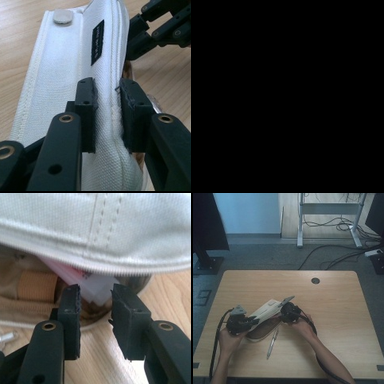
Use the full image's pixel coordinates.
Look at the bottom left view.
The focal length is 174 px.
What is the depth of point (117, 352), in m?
0.119
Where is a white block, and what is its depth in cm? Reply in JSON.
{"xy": [97, 282], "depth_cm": 10.3}
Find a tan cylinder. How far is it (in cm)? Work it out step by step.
Location: (36, 286)
Opposite edges: (35, 300), (38, 272)
Span in the image = √((38 - 35)² + (300 - 272)²) = 28 px
Physical span ≈ 1.7 cm
Depth = focal length · physical span / span in the image = 174 · 1.7 / 28 = 10.6 cm
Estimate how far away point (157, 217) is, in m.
0.062
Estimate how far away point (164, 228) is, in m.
0.063
